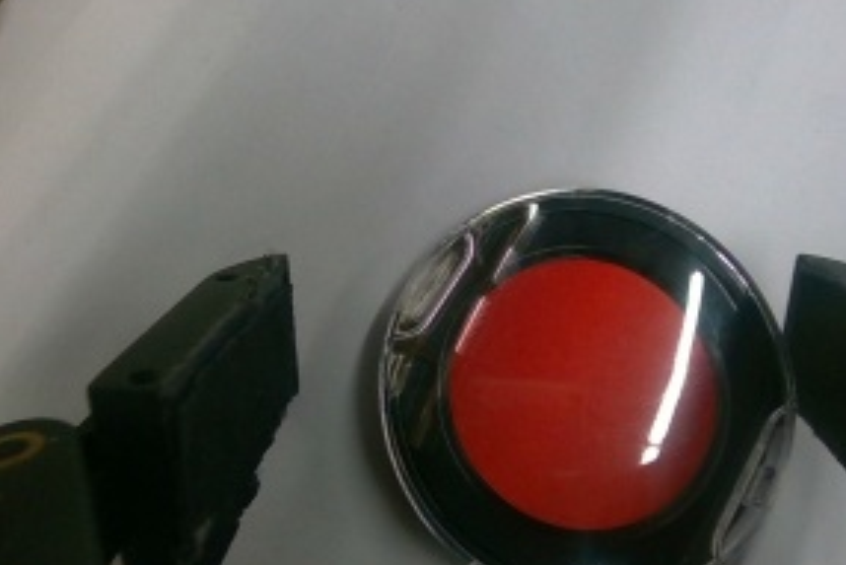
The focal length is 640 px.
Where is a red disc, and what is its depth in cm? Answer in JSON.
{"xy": [584, 377], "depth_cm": 10.0}
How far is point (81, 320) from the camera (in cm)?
11.0
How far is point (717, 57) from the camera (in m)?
0.130
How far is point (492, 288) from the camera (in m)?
0.104
